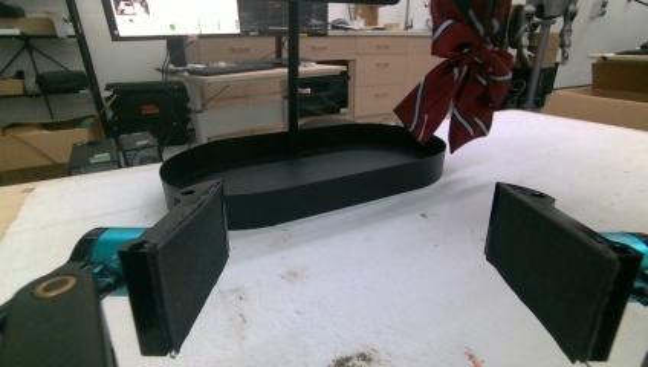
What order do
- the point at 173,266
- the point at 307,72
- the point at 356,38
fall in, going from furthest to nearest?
the point at 356,38 → the point at 307,72 → the point at 173,266

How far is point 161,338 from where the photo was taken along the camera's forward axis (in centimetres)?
6.6

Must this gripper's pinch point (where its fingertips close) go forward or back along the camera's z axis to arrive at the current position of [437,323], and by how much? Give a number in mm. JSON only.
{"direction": "forward", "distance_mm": 62}

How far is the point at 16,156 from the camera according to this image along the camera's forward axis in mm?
2000

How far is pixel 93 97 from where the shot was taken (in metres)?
2.394

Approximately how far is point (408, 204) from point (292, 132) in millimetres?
168

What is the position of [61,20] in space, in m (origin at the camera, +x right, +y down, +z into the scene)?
(-1.803, -1.121, 2.264)

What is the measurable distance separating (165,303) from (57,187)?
1.233 ft

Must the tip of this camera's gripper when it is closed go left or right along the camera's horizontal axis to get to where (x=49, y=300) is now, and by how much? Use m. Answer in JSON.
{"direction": "left", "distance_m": 0.055}

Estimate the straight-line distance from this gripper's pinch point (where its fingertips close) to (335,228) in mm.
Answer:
153

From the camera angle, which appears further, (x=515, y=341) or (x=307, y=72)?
(x=307, y=72)

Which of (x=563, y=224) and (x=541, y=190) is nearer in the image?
(x=563, y=224)

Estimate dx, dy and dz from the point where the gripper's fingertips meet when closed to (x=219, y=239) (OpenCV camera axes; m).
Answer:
(-0.039, 0.008, -0.020)

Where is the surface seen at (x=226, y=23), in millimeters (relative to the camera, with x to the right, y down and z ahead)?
(-492, -810, 1671)

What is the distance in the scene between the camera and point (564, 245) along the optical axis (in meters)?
0.071

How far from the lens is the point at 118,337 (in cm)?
16.8

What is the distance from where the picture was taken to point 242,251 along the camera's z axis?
237 mm

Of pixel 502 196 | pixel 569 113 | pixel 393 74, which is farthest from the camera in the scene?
pixel 393 74

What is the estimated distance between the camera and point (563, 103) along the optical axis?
42.08 inches

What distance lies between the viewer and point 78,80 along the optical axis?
2400 mm

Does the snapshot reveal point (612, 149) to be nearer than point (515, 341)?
No

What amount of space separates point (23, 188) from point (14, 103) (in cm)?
293.3

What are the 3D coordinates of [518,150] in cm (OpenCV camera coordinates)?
(25.8, -4.4, 43.8)

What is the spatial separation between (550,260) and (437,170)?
0.274 m

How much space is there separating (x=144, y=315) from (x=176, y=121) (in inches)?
109.31

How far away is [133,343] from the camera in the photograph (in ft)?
0.539

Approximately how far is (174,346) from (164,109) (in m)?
2.785
